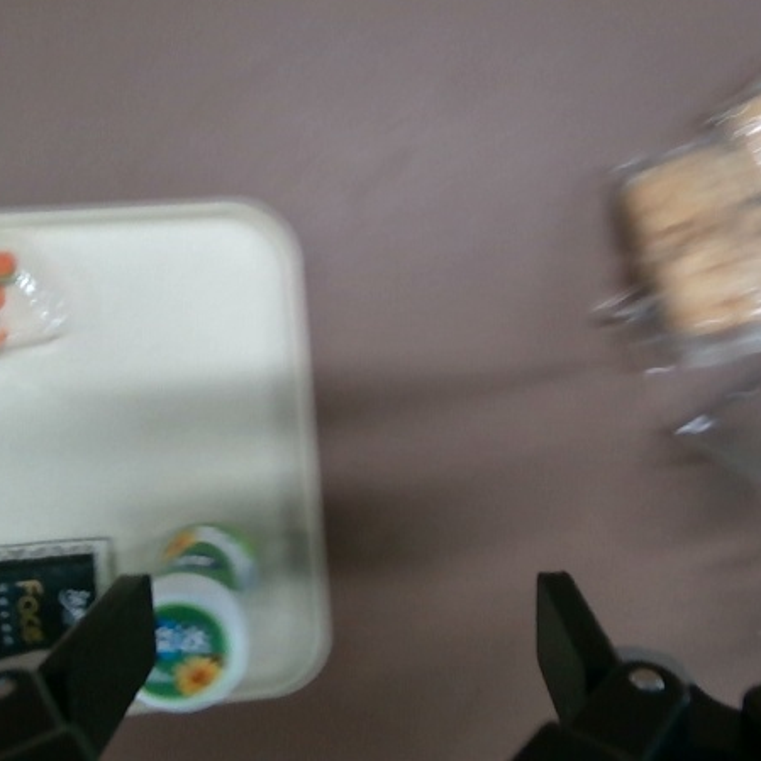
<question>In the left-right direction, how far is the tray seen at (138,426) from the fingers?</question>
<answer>Should be 12.4 cm to the left.</answer>
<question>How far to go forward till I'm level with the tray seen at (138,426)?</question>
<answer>Something like 18.7 cm.</answer>
